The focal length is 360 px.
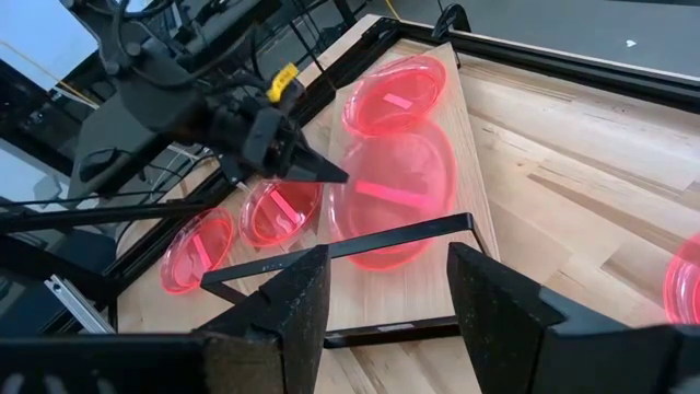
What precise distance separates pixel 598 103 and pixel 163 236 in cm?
71.3

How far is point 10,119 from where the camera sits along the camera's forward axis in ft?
8.258

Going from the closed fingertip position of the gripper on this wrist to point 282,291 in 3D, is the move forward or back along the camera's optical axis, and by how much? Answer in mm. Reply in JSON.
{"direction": "back", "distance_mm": 36}

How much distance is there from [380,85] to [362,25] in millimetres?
347

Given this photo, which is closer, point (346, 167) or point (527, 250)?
point (527, 250)

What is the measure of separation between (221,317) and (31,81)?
3350mm

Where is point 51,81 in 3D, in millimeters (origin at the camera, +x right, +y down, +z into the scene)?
(-2103, -808, 2428)

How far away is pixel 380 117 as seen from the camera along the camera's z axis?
0.499 meters

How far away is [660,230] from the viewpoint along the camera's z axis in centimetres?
30.1

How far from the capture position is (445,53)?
0.512m

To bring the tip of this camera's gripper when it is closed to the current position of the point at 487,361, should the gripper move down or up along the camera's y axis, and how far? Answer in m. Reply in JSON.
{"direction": "down", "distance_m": 0.019}

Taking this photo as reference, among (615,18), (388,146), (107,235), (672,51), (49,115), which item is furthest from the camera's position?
(49,115)

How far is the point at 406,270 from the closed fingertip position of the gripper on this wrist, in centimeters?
24.3

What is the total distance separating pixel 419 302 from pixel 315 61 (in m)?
0.634

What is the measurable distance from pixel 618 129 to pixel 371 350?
1.136 ft

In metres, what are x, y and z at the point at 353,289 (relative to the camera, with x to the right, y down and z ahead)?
(-0.003, 0.092, 0.360)

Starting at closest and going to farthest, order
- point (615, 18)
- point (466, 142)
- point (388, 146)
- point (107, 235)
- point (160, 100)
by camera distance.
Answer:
point (160, 100), point (466, 142), point (388, 146), point (107, 235), point (615, 18)

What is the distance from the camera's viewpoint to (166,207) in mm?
626

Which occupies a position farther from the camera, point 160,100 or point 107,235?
point 107,235

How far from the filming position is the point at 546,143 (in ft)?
1.321

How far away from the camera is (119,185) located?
2.972 ft

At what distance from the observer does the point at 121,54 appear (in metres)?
0.300

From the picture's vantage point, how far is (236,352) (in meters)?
0.042

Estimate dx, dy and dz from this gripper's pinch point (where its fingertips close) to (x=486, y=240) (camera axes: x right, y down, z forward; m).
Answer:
(0.107, 0.019, 0.213)

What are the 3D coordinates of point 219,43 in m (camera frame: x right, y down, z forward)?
(-0.337, -0.382, 0.868)

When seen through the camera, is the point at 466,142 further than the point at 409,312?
Yes

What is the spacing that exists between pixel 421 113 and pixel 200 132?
0.872ft
